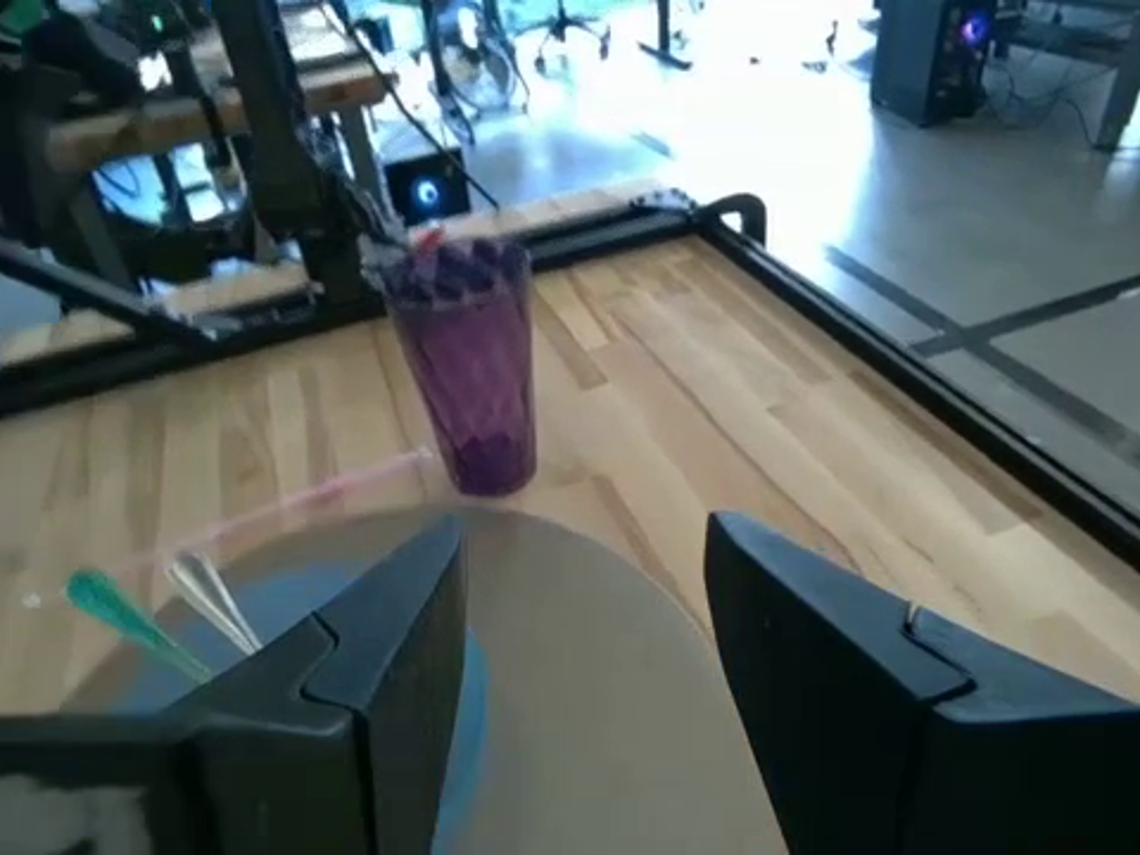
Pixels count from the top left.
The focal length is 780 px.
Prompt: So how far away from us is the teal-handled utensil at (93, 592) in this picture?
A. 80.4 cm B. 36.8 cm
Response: B

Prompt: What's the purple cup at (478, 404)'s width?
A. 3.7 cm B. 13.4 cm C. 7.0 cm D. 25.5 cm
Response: C

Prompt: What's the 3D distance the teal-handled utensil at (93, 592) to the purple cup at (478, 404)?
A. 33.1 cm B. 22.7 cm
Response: B

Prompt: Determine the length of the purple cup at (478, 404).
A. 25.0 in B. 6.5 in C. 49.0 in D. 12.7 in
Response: B

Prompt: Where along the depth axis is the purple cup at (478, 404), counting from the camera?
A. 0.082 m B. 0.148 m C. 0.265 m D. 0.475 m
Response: D

